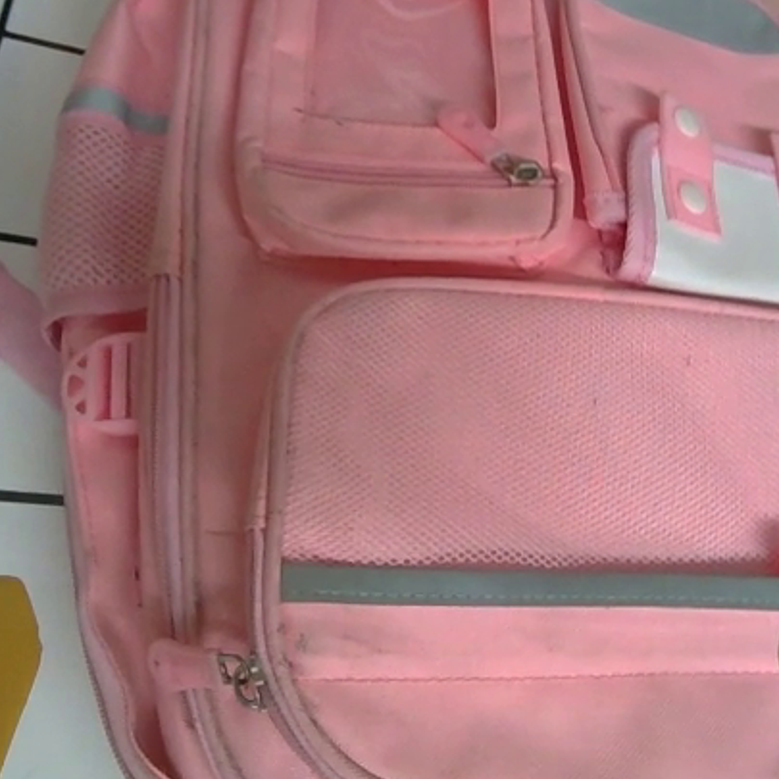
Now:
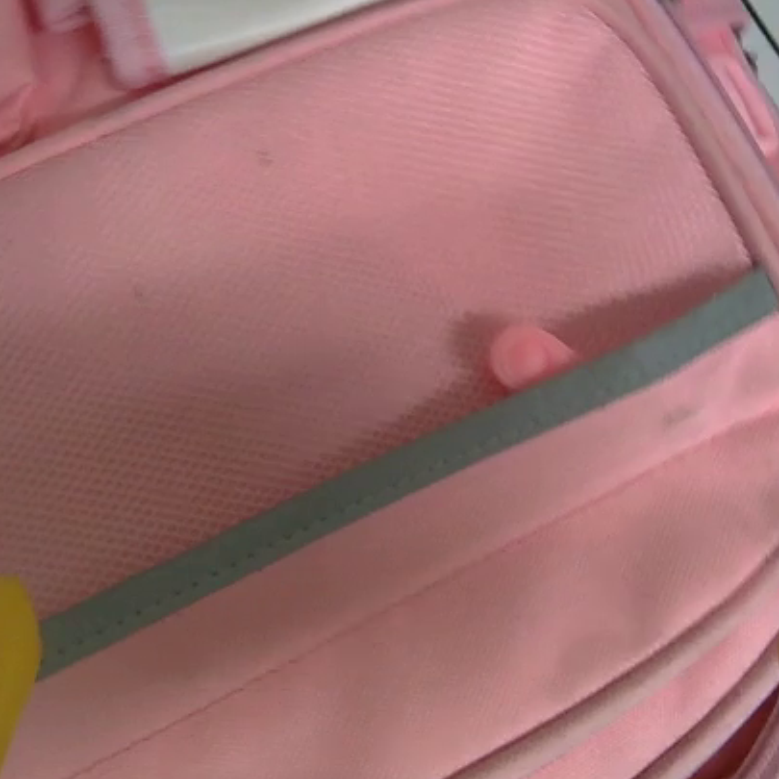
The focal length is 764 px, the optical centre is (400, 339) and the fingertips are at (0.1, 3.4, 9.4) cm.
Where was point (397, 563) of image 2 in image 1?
[691, 647]
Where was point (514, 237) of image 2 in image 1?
out of view
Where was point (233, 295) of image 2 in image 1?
[642, 431]
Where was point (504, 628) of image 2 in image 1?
[747, 723]
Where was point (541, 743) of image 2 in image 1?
out of view
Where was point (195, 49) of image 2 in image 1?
[664, 277]
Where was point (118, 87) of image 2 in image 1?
[610, 274]
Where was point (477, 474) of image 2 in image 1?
[756, 616]
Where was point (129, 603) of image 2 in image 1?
[526, 587]
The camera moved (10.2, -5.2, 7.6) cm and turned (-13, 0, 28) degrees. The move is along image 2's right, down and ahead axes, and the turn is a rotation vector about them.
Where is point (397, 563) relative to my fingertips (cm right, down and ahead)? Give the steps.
Match in image 1: (691, 647)
Lens distortion: small
With the camera's turn undone = (691, 647) rotated by (13, 0, -28) degrees = (745, 304)
Parallax in x = 745 - 397 = 348 px
Pixels from centre = 745 - 400 = 345 px
Depth = (focal length × move right - pixels from centre × move ahead) / parallax = (764 × 10.2 - 345 × 7.6) / 348 = (7792.8 - 2622) / 348 = 5170.8 / 348 = 14.9 cm
Right of the camera = (x - centre x) × depth / focal length = (397 - 400) × 14.9 / 764 = -0.1 cm
Down from the camera = (y - centre y) × depth / focal length = (563 - 339) × 14.9 / 764 = 4.4 cm
From the fingertips = (right, down, depth) - fingertips = (-0.1, 4.4, 14.9) - (0.1, 3.4, 9.4) = (-0.2, 1.0, 5.5) cm
Would closing now pinch that exact spot? no
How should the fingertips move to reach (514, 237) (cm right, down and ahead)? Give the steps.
Match in image 1: out of view, so can't triangulate
Estimated depth ≈ 16.6 cm
Right of the camera = (x - centre x) × depth / focal length = (514 - 400) × 16.6 / 764 = 2.5 cm
Down from the camera = (y - centre y) × depth / focal length = (237 - 339) × 16.6 / 764 = -2.2 cm
From the fingertips = (right, down, depth) - fingertips = (2.5, -2.2, 16.6) - (0.1, 3.4, 9.4) = (2.4, -5.6, 7.2) cm
Would closing now pinch that exact spot? no
